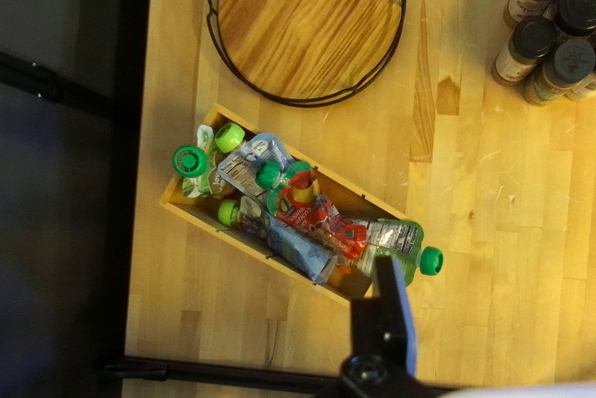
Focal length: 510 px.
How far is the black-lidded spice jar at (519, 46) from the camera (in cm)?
52.3
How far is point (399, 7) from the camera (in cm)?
61.9
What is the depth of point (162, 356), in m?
0.677
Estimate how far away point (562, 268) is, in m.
0.627
